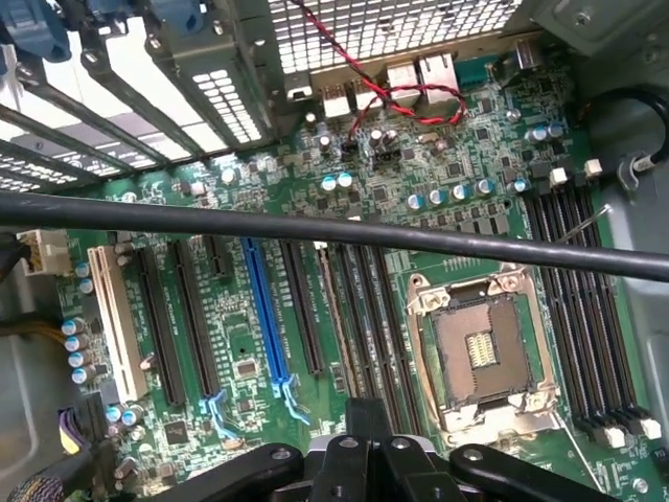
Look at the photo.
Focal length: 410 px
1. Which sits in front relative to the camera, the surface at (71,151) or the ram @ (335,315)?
the surface at (71,151)
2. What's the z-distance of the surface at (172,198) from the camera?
0.238 metres
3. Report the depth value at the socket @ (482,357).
0.240 metres
